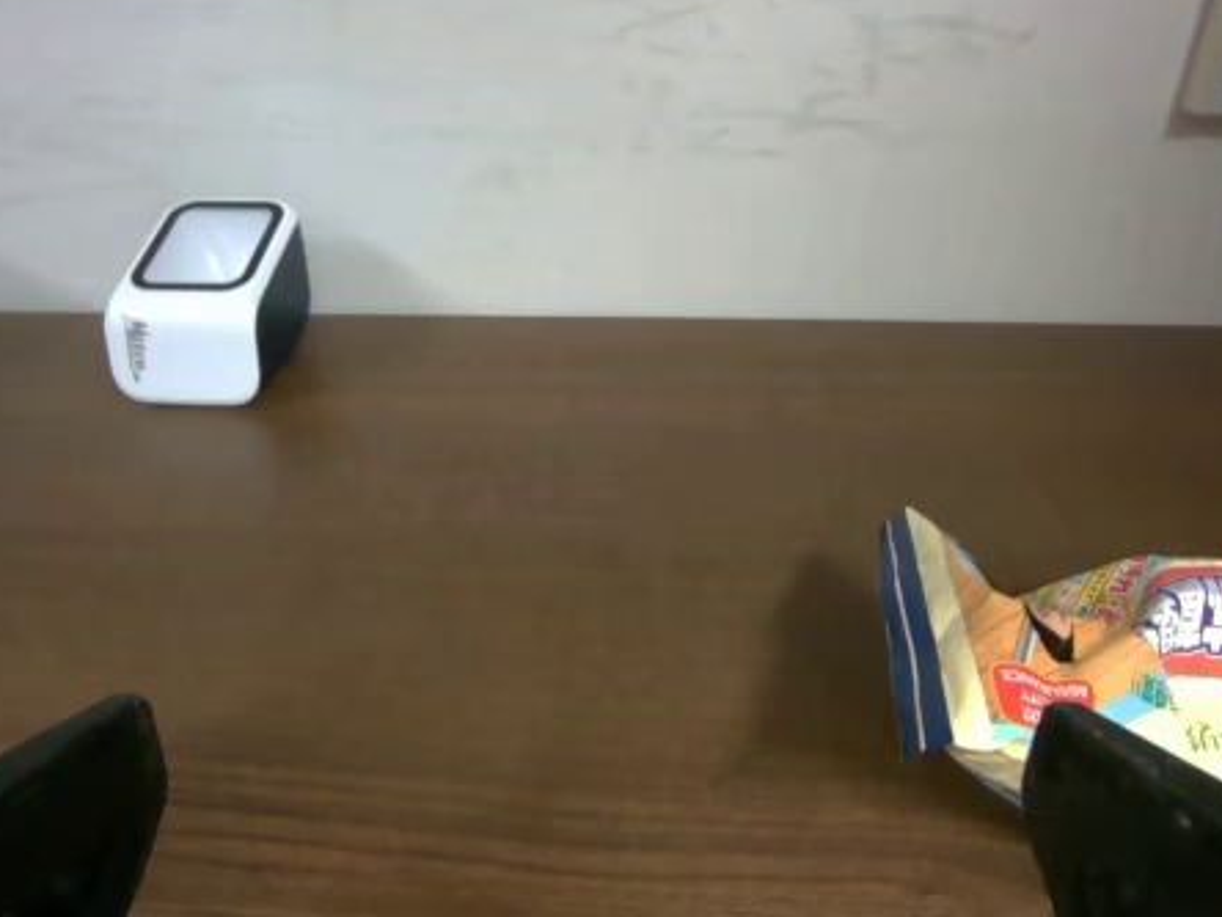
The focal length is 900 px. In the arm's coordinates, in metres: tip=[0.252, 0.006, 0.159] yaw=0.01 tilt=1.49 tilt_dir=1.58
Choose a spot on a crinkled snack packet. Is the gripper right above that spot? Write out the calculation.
Crinkled snack packet: pixel (1212, 651)
Where the gripper would land: below the picture
Gap right in the picture ≈ 0.195 m
Gap up in the picture ≈ 0.144 m
Picture right, in the arm's axes = (cos(yaw), sin(yaw)) = (cos(0.01), sin(0.01)) = (1.000, 0.010)
Picture up, in the arm's axes = (-sin(yaw), cos(yaw)) = (-0.010, 1.000)
Move = gap right × picture right + gap up × picture up = 0.195 × (1.000, 0.010) + 0.144 × (-0.010, 1.000) = (0.194, 0.146) m
Target = tip + move = (0.252, 0.006) + (0.194, 0.146) = (0.446, 0.152) m
Length of the move = √(0.194² + 0.146²) = 0.243 m
Lined up (within 0.02 m)? 0.243 ≥ 0.02, so no
